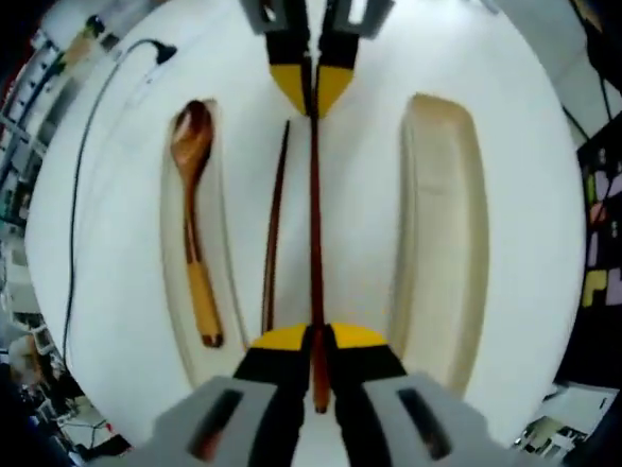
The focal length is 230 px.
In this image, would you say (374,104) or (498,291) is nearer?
(498,291)

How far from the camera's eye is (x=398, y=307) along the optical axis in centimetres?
11.8

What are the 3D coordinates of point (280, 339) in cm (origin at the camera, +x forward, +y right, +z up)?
(8.8, -1.3, -4.6)

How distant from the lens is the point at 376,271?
12.3 cm

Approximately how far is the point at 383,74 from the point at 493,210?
0.141 meters

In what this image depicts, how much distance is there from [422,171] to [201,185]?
6.00 inches

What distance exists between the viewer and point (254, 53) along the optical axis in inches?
6.51

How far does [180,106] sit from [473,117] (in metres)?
0.268

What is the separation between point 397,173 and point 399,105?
0.061m

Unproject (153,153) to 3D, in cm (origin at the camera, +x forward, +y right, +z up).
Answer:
(15.6, -14.5, 7.1)

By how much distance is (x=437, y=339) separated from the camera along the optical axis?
0.110m

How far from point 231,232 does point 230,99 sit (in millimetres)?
116

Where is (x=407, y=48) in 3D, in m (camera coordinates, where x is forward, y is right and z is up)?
(0.151, 0.096, 0.189)

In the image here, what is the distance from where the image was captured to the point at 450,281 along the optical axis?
11.5 centimetres

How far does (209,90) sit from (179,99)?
0.037 m

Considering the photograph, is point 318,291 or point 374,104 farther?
point 374,104

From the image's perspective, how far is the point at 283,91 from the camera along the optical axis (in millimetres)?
118

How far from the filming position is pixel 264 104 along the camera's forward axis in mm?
150

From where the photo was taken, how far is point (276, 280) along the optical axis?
128mm

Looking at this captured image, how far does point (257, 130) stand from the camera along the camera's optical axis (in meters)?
0.146
